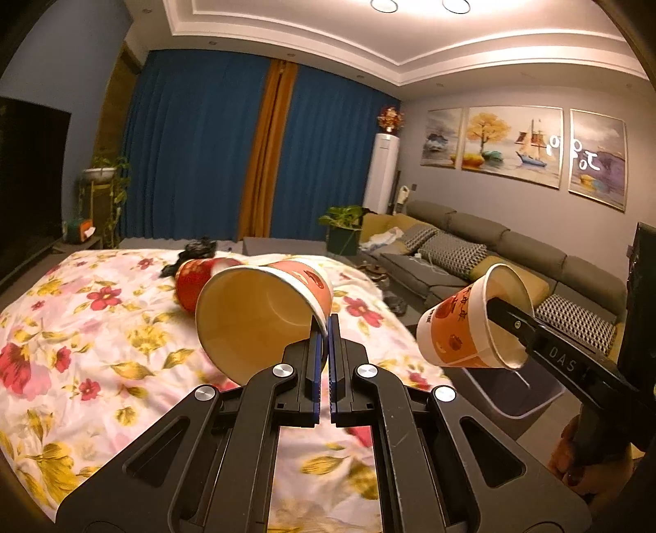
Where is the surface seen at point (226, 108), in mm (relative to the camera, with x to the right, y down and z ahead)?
(-1157, -1785, 2359)

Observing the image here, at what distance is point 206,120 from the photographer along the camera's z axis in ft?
7.590

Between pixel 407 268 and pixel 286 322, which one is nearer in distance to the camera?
pixel 286 322

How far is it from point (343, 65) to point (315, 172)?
4.847 feet

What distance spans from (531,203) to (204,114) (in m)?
3.492

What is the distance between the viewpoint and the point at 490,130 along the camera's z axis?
1.894 metres

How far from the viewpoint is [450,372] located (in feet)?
1.070

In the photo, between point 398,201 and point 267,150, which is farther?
point 398,201

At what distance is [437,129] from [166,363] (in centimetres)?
333.8

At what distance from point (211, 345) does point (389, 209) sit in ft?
11.339

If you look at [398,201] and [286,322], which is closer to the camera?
[286,322]

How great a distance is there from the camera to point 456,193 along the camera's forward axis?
240.8 centimetres

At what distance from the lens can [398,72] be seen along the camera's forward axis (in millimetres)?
2510

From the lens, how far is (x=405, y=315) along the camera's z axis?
105.4cm

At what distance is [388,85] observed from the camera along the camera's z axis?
269.9 cm

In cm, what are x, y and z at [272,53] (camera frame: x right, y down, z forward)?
(-63.0, -247.1, 214.9)

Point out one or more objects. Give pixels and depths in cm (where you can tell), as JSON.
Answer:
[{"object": "red cup", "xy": [192, 282], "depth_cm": 28.2}, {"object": "black bag", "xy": [197, 250], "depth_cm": 37.9}, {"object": "orange paper cup", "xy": [254, 316], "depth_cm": 14.4}, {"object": "floral cloth", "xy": [82, 328]}, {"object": "grey trash bin", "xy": [516, 393]}]

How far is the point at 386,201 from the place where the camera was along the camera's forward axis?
3224 mm
